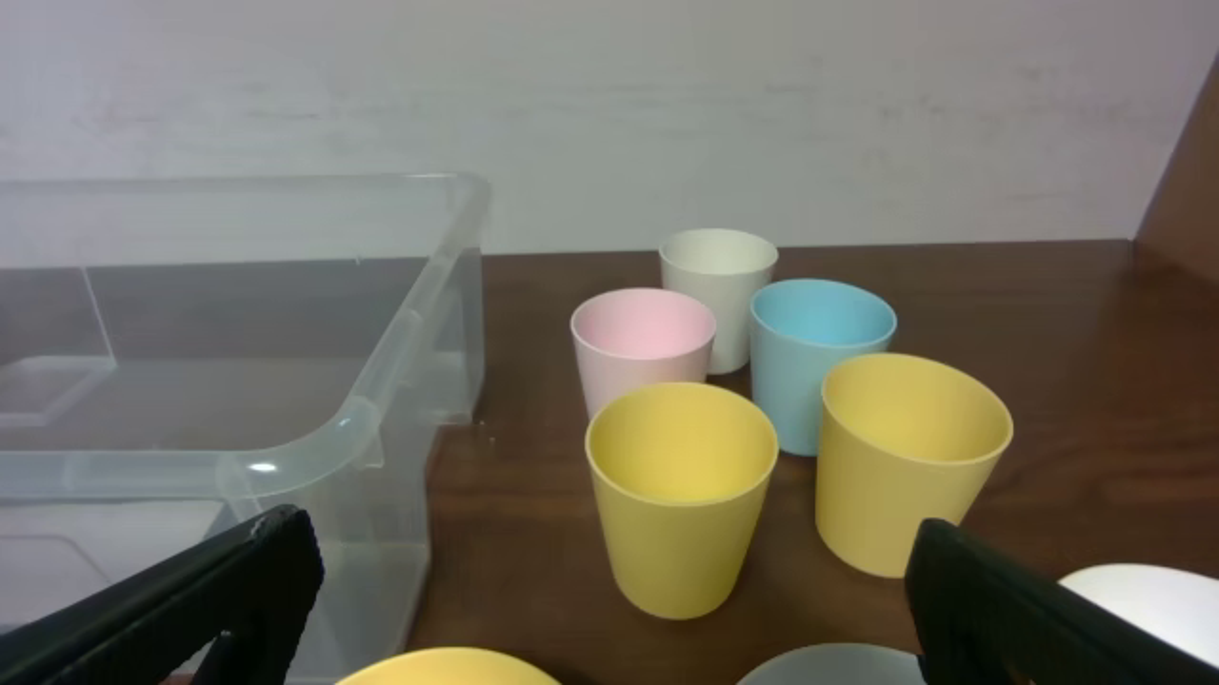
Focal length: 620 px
[INFO] the yellow cup at (679, 440) distance from lens (centimetres): 28
[INFO] longest extent of the yellow cup at (679, 440) (centimetres): 10
[INFO] the yellow cup at (679, 440) breadth (centimetres): 6
